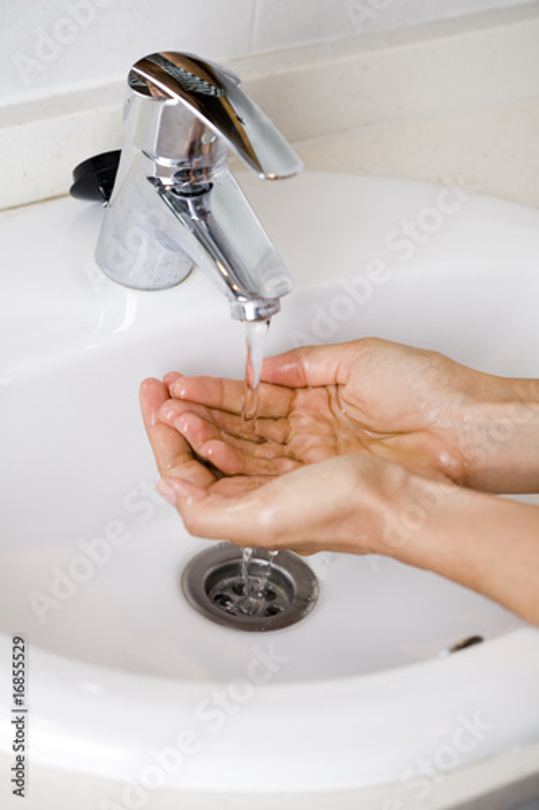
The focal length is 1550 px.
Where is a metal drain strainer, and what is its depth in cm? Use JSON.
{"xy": [230, 588], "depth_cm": 81.4}
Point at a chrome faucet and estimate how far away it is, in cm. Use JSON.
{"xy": [193, 185], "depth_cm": 71.9}
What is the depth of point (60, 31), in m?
0.819
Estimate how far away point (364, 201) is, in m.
0.879
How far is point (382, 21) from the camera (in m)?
0.956
